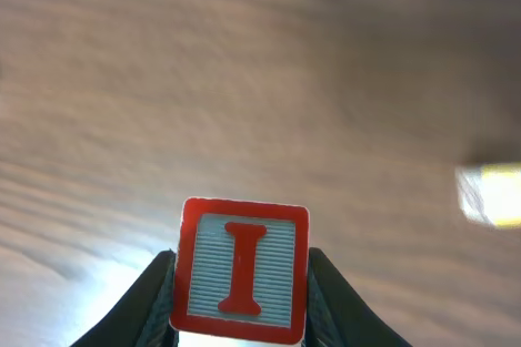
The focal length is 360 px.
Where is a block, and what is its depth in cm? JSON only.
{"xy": [243, 242], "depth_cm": 8.1}
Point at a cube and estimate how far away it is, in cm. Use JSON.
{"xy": [500, 191], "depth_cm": 20.5}
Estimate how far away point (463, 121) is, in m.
0.240
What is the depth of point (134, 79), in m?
0.263
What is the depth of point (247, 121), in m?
0.253
